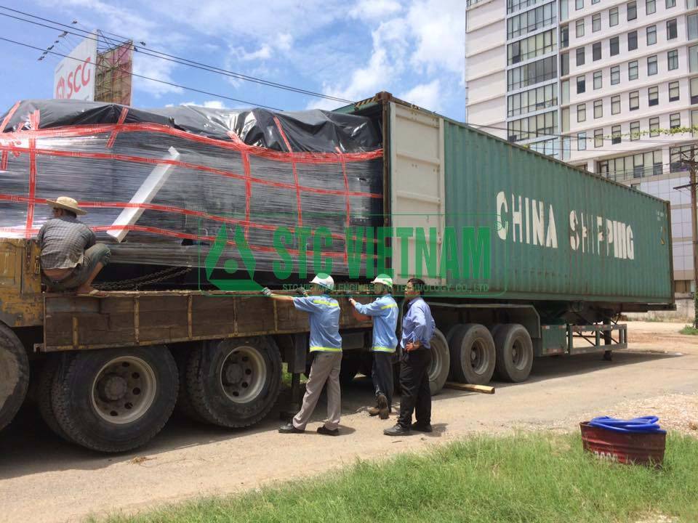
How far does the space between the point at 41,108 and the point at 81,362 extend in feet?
7.83

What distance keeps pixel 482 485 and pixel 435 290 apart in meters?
4.70

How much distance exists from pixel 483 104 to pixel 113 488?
59.2 meters

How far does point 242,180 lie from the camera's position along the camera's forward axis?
6254 mm

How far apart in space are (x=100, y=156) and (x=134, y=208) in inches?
21.9

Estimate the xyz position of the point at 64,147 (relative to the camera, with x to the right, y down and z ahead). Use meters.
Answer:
(-2.52, -1.02, 5.39)

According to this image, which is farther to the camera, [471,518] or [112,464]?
[112,464]

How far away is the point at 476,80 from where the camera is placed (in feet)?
196

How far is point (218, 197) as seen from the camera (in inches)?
239

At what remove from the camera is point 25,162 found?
17.1 feet

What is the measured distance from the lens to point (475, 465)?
437 centimetres

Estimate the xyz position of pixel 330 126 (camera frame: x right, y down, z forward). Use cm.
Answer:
(-23, -165, 740)

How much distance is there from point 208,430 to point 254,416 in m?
0.54

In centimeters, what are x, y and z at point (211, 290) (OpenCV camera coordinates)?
(-142, 30, 628)

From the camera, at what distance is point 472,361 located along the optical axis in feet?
30.6

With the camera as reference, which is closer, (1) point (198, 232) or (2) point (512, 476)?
(2) point (512, 476)

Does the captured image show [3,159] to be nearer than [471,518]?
No

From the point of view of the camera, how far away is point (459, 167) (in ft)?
29.5

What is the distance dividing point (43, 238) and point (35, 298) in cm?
48

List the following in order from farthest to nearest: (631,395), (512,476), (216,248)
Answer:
(631,395)
(216,248)
(512,476)

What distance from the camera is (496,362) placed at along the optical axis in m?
9.79

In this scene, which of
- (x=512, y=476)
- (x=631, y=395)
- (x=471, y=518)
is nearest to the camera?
(x=471, y=518)

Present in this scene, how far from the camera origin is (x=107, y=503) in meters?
4.05
